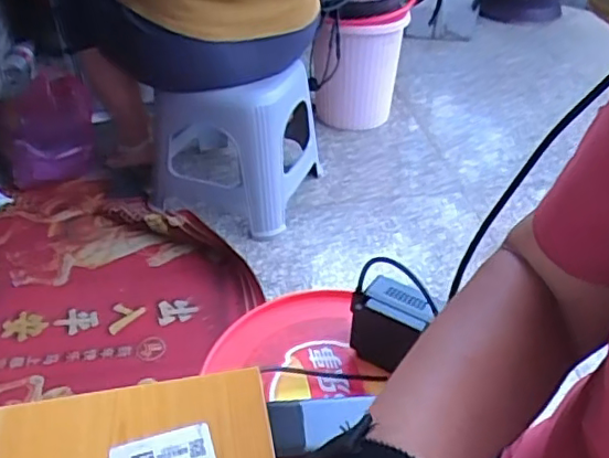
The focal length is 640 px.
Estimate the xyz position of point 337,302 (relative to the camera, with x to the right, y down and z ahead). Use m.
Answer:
(0.035, 0.080, 0.690)

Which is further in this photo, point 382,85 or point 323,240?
point 382,85

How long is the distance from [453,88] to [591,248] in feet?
5.655

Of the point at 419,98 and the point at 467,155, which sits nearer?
the point at 467,155

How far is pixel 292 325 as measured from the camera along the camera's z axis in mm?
670

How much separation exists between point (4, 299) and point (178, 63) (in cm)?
52.6

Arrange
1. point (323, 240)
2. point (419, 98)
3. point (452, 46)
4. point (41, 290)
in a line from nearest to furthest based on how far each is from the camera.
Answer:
1. point (41, 290)
2. point (323, 240)
3. point (419, 98)
4. point (452, 46)

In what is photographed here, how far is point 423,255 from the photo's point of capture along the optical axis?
1286 millimetres

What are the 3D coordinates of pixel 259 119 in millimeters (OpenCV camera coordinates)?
(-86, -211, 1238)

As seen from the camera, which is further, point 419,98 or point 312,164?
point 419,98

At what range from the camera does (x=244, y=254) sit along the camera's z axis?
128.2 cm

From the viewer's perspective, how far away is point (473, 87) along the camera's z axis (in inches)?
75.20

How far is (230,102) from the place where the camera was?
47.30 inches

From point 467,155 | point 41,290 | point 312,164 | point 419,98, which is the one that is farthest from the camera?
point 419,98

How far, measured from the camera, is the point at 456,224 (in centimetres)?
135.1

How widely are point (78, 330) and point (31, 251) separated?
24.3 centimetres

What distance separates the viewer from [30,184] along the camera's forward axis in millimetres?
1427

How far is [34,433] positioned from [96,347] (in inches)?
28.37

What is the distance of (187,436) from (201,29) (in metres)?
0.831

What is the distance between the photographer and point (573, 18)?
7.831 ft

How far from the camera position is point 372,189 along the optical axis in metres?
1.472

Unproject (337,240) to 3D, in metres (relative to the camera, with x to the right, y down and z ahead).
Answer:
(0.068, 0.023, 1.329)

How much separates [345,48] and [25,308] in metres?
0.899
